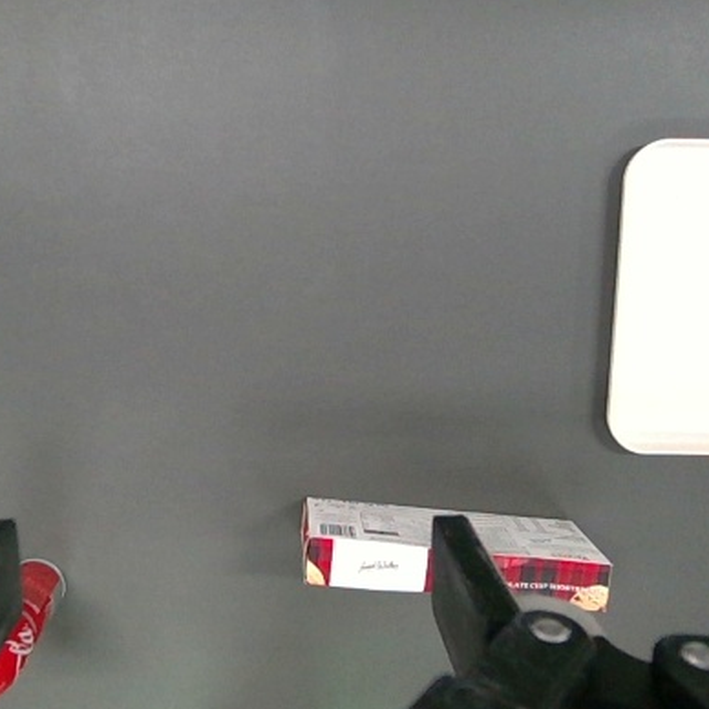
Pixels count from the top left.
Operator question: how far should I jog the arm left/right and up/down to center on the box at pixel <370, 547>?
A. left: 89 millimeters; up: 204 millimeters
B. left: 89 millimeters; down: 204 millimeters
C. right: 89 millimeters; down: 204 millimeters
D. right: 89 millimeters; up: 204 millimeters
C. right: 89 millimeters; down: 204 millimeters
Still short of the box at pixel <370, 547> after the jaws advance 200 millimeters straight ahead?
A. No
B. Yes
B. Yes
